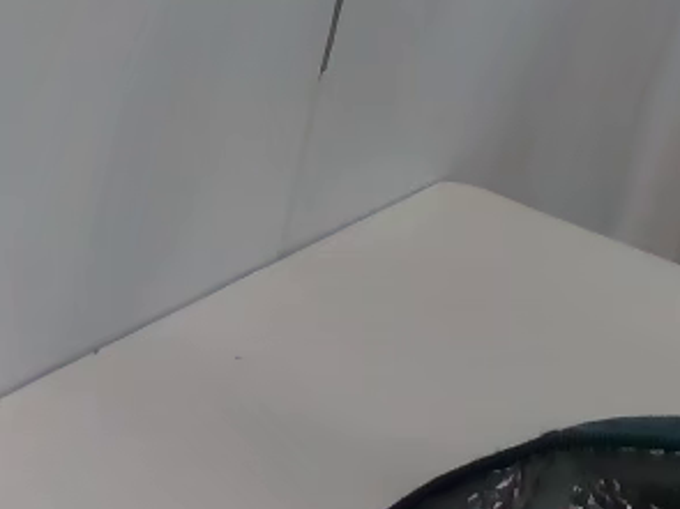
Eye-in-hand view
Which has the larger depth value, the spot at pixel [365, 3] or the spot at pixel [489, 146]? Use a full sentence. Comparing the spot at pixel [489, 146] and the spot at pixel [365, 3], the more distant object is the spot at pixel [489, 146].
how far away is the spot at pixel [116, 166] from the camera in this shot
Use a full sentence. As far as I can tell, the spot at pixel [116, 166] is 541 millimeters from the camera.
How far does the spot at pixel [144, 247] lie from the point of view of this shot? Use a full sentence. From where the picture was taken, the spot at pixel [144, 247] is about 593 millimeters away.
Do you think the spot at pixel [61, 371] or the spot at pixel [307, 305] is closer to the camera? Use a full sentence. In the depth comparison of the spot at pixel [61, 371] and the spot at pixel [307, 305], the closer one is the spot at pixel [61, 371].
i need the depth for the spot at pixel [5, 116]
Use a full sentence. The range from the camera to the spot at pixel [5, 116] is 469 millimeters.
